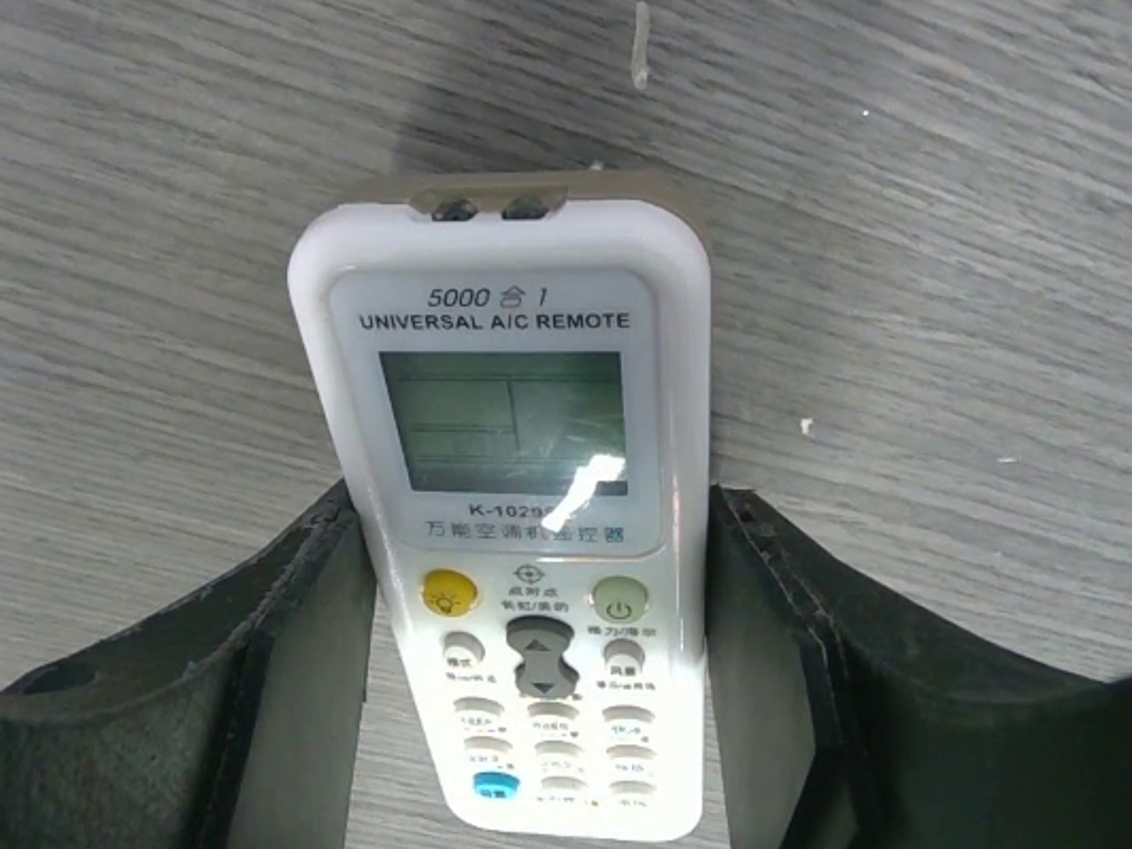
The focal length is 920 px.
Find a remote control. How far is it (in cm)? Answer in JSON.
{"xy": [501, 292], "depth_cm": 11.0}
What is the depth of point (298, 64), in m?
0.12
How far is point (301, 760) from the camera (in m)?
0.10
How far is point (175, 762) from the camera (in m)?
0.07
